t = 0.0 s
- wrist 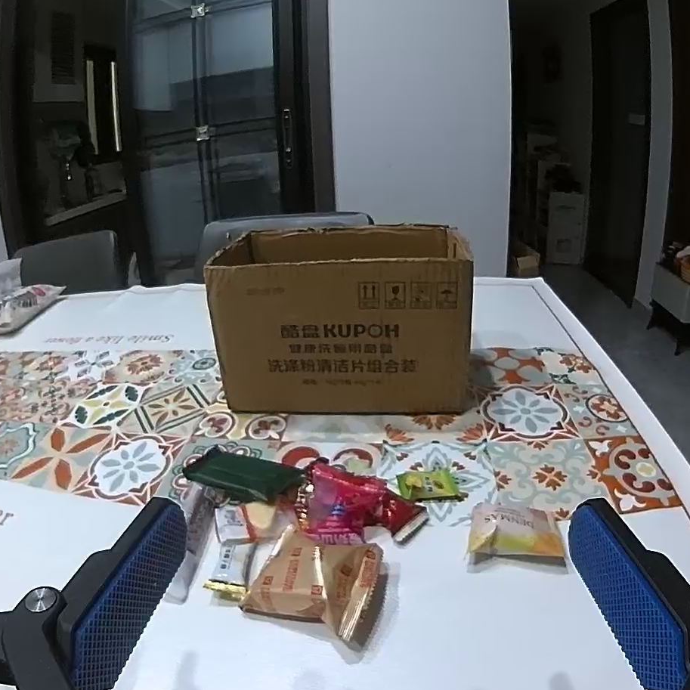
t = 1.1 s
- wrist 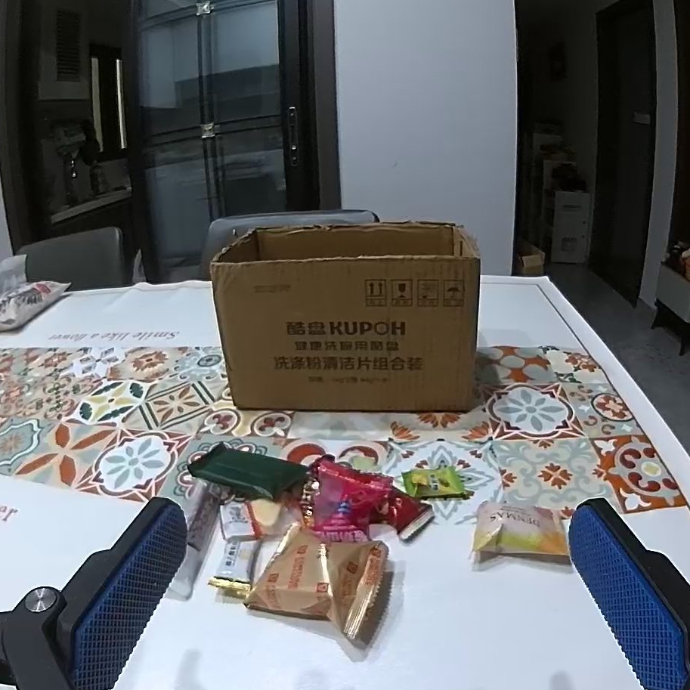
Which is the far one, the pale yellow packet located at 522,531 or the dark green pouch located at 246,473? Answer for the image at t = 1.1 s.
the dark green pouch
